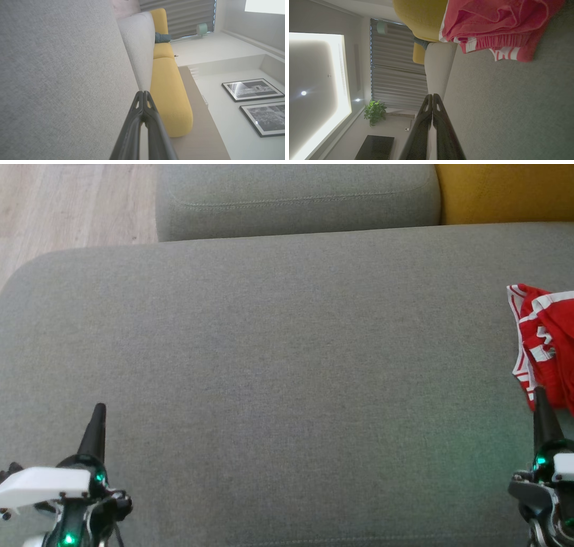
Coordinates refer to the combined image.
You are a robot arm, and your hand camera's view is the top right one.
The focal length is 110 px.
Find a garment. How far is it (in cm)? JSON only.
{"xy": [496, 24], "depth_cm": 11.4}
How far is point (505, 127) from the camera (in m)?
0.150
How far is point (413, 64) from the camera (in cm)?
384.8
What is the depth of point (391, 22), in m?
3.324
